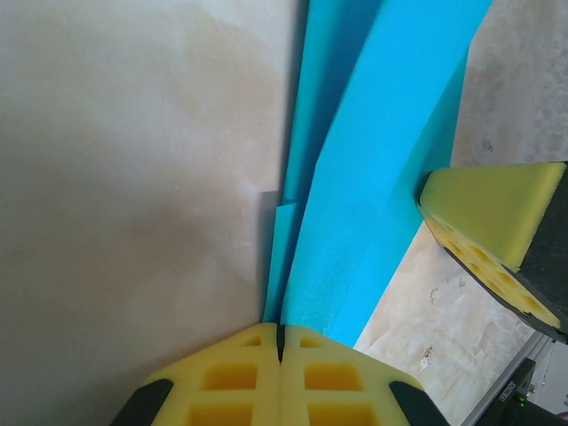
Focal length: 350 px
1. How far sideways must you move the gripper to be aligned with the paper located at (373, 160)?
Approximately 2.4 cm to the right.
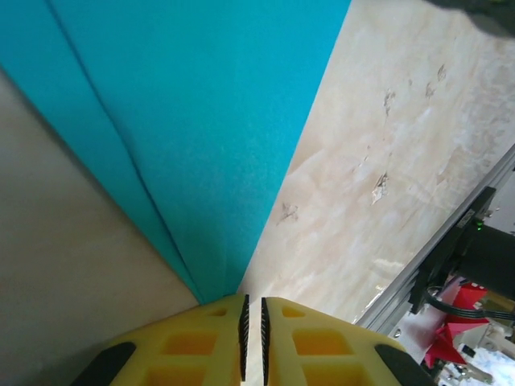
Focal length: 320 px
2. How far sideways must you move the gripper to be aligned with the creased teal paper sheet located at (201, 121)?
Approximately 1.0 cm to the left.
